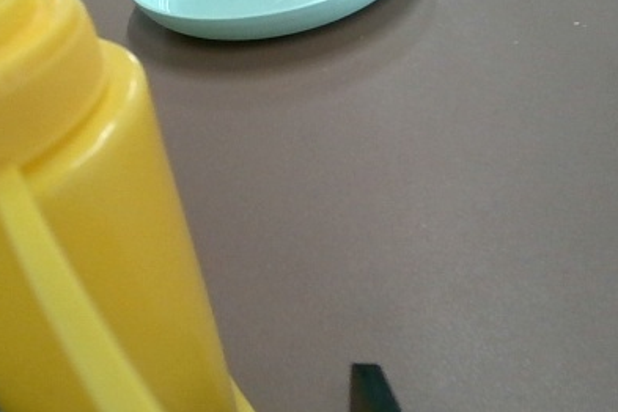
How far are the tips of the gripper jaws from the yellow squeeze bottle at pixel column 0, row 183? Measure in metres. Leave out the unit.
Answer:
0.114
